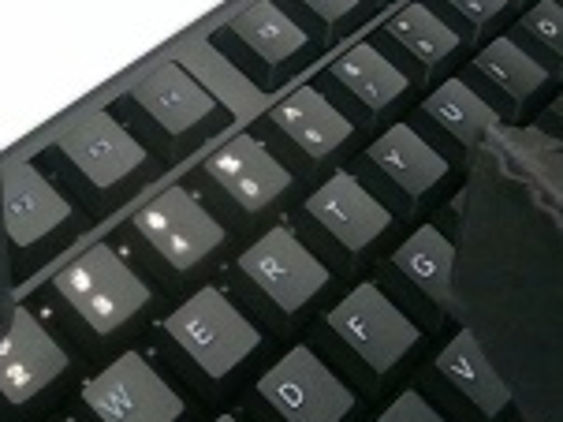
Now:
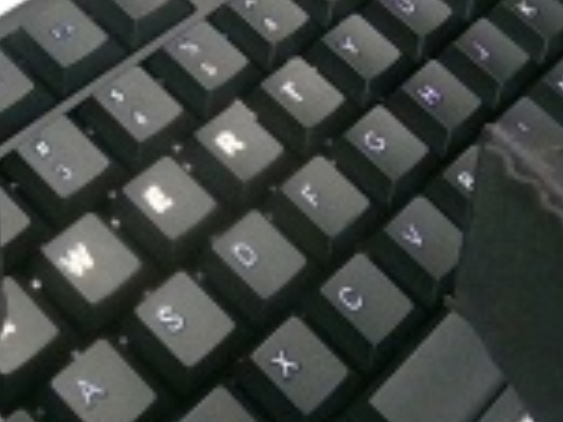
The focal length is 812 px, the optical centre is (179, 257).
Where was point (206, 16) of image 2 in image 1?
[247, 126]
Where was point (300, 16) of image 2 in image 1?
[344, 128]
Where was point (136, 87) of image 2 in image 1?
[176, 210]
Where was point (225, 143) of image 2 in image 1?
[269, 270]
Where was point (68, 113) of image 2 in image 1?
[106, 238]
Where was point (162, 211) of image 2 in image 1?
[205, 347]
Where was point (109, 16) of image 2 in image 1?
[147, 129]
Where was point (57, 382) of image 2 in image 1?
out of view
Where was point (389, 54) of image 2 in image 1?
[436, 167]
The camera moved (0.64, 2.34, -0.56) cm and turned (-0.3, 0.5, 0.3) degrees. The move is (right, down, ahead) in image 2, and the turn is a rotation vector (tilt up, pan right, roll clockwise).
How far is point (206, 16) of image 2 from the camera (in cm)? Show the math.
In image 1: (247, 126)
Lens distortion: small
Corrected for the turn = (247, 126) rotated by (0.3, -0.5, -0.3) degrees = (239, 121)
Disparity in y = 121 - 16 = 105 px
Pixels from centre = 121 - 257 = -136 px
Depth = (focal length * move down - pixels from centre * move ahead) / disparity = (812 * 2.34 - (-136) * (-0.56)) / 105 = (1900.08 - 76.16) / 105 = 1823.92 / 105 = 17.4 cm
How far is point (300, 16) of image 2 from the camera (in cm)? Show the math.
In image 1: (344, 128)
Lens distortion: small
Corrected for the turn = (344, 128) rotated by (0.3, -0.5, -0.3) degrees = (336, 123)
Disparity in y = 123 - 16 = 107 px
Pixels from centre = 123 - 257 = -134 px
Depth = (focal length * move down - pixels from centre * move ahead) / disparity = (812 * 2.34 - (-134) * (-0.56)) / 107 = (1900.08 - 75.04) / 107 = 1825.04 / 107 = 17.1 cm
